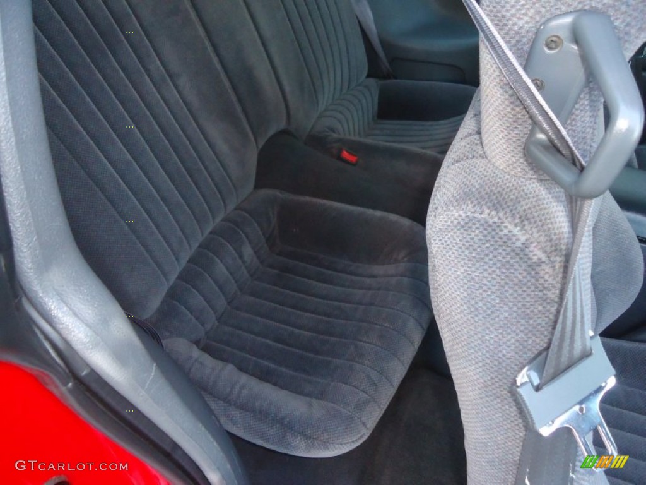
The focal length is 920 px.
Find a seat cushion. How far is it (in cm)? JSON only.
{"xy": [300, 319], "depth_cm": 126.4}
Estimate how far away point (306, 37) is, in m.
1.544
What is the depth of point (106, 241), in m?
1.054
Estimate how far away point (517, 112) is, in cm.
75.3
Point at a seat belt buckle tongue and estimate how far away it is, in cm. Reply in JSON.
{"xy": [569, 398], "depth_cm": 81.5}
